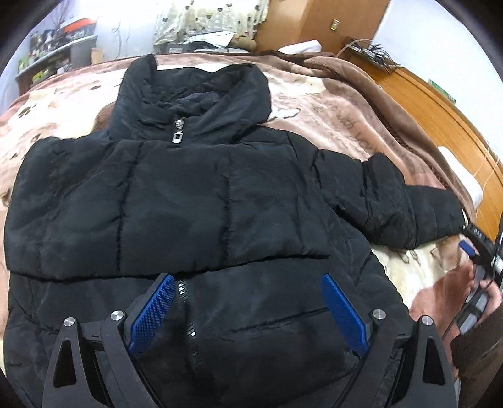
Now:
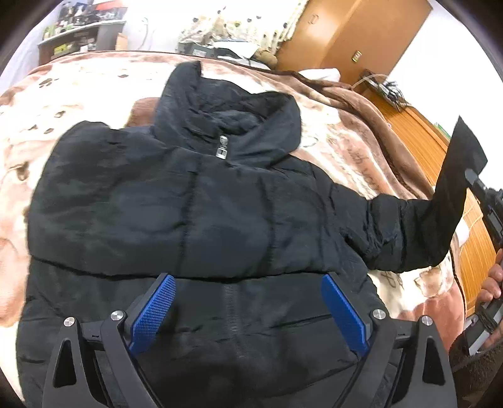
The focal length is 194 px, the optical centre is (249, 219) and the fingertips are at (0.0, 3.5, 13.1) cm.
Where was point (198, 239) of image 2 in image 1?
[132, 231]
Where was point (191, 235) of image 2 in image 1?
[125, 229]
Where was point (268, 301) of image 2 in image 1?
[232, 297]
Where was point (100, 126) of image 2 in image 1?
[50, 140]
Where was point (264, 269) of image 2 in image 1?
[220, 259]
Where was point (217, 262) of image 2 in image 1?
[159, 256]
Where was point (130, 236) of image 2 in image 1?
[70, 237]
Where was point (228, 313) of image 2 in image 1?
[182, 314]
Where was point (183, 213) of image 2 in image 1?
[120, 206]
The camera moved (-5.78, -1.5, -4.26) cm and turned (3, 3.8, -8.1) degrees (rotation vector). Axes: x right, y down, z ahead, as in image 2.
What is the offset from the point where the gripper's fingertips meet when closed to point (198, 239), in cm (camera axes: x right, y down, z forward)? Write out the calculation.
Same point in image 1: (132, 231)
Lens distortion: too large to triangulate
Depth by eye: about 17.3 cm
Right of the camera: about -4.7 cm
Down from the camera: about 1.8 cm
Offset = (right, down, depth) - fingertips = (-4.7, 1.8, 17.3) - (0.0, 3.5, 13.1) = (-4.7, -1.7, 4.2) cm
Between the fingers? no
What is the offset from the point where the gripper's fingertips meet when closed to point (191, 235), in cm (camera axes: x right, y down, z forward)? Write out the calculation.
Same point in image 1: (125, 229)
Lens distortion: too large to triangulate
Depth by eye: about 17.1 cm
Right of the camera: about -5.3 cm
Down from the camera: about 1.5 cm
Offset = (right, down, depth) - fingertips = (-5.3, 1.5, 17.1) - (0.0, 3.5, 13.1) = (-5.3, -2.0, 4.0) cm
Between the fingers? no
